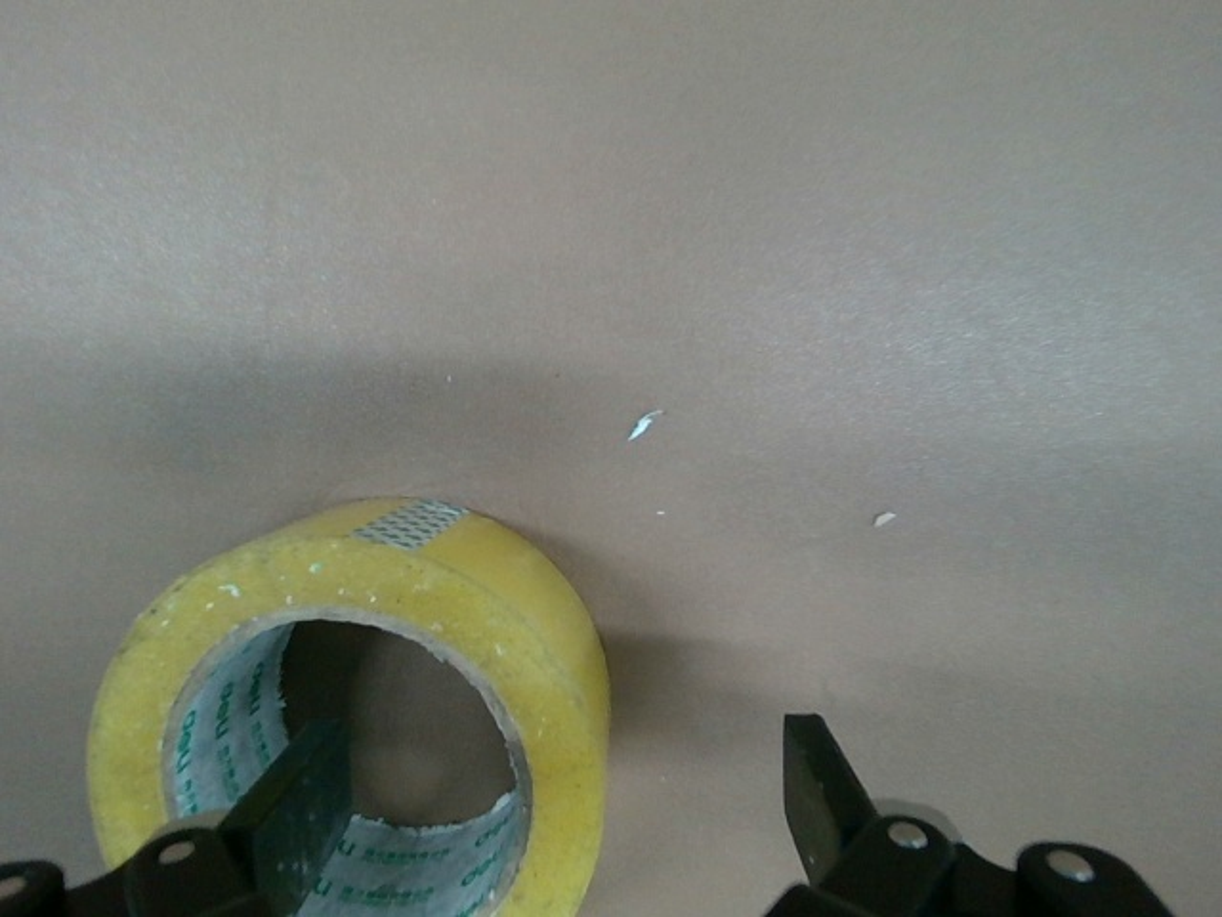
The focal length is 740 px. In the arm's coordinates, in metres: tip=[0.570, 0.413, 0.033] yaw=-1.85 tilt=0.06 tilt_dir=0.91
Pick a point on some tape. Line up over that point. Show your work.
Tape: pixel (188, 715)
Where the gripper would land: (566, 730)
Gap right in the picture ≈ -0.077 m
Gap up in the picture ≈ 0.008 m
Picture right, in the arm's axes = (cos(yaw), sin(yaw)) = (cos(-1.85), sin(-1.85)) = (-0.276, -0.961)
Picture up, in the arm's axes = (-sin(yaw), cos(yaw)) = (0.961, -0.276)
Move = gap right * picture right + gap up * picture up = -0.077 * (-0.276, -0.961) + 0.008 * (0.961, -0.276) = (0.029, 0.072) m
Target = tip + move = (0.570, 0.413) + (0.029, 0.072) = (0.599, 0.485) m
Length of the move = sqrt(0.029^2 + 0.072^2) = 0.078 m
Lined up already (within 0.02 m)? 0.078 >= 0.02, so no
